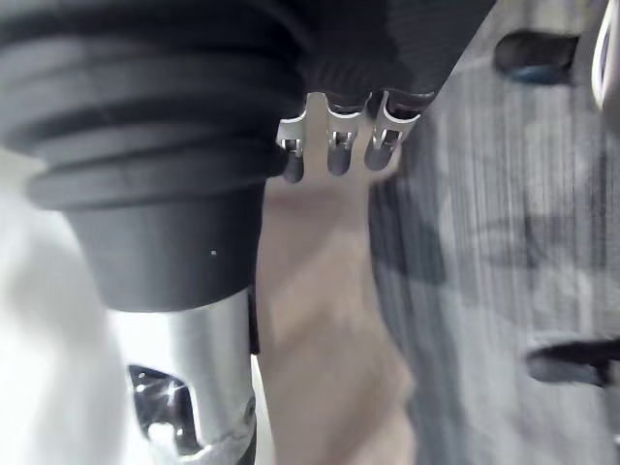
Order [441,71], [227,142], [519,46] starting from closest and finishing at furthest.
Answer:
[227,142] → [441,71] → [519,46]

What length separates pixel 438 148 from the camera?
23.51 inches

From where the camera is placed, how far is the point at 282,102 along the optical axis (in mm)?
65

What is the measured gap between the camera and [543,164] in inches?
19.71

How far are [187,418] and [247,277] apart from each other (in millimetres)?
39

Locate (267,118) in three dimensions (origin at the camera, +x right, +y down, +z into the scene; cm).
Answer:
(-0.8, -2.8, 6.5)

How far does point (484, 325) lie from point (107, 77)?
76.7cm

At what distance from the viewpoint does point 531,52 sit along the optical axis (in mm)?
470

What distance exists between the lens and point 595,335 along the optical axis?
20.02 inches

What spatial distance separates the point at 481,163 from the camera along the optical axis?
565 mm

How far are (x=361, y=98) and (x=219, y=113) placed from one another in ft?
0.198

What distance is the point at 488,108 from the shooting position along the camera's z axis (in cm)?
53.3

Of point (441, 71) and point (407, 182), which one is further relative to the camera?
point (407, 182)

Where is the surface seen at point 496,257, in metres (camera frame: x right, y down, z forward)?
(0.388, 0.026, 0.590)

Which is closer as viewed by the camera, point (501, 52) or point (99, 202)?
point (99, 202)

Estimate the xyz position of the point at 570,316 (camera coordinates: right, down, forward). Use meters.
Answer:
(0.483, 0.130, 0.528)

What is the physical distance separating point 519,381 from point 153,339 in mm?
797

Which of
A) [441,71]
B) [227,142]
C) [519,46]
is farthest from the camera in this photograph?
[519,46]

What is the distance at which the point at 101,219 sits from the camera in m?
0.063

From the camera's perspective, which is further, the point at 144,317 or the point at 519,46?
the point at 519,46

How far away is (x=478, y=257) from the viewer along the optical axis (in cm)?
61.4

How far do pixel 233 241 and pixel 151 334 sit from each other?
0.031 metres

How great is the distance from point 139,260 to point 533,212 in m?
0.647
